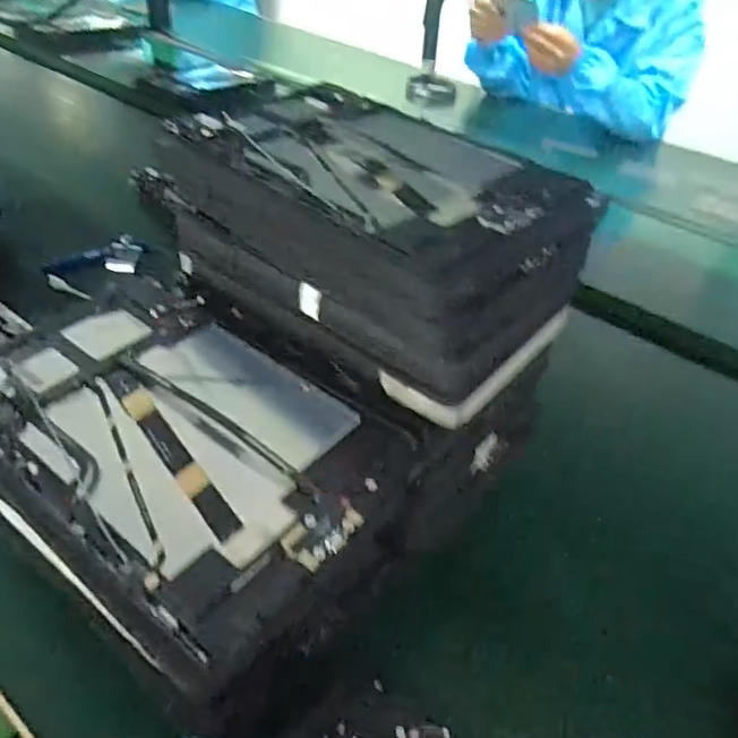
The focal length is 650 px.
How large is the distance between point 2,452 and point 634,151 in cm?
134.7

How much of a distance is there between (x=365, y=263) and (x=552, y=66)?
999 mm

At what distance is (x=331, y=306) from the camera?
1.289 feet

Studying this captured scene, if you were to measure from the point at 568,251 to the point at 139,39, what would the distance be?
1518mm

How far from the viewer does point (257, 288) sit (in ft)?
1.43

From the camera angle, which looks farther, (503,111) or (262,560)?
(503,111)

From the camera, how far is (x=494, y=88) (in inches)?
55.76

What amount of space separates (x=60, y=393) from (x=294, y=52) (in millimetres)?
1506

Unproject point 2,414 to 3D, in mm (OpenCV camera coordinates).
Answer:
(-199, 25, 353)

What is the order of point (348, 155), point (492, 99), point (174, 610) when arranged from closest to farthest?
point (174, 610) < point (348, 155) < point (492, 99)

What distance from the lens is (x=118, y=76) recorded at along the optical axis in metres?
1.52

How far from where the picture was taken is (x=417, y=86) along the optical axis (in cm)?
144.9

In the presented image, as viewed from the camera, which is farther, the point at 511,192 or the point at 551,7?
the point at 551,7

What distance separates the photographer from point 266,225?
0.40 m

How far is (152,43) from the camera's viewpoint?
1.57m

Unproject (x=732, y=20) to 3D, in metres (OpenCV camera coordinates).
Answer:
(1.072, -1.026, 1.911)

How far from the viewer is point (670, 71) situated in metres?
1.23

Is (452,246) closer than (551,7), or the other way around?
(452,246)

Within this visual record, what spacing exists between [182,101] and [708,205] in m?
1.01

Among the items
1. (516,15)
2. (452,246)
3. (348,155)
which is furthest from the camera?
(516,15)

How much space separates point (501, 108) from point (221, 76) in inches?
24.28

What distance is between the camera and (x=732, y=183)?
49.75 inches

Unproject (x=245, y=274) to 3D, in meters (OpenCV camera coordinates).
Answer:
(-0.084, -0.064, 0.438)
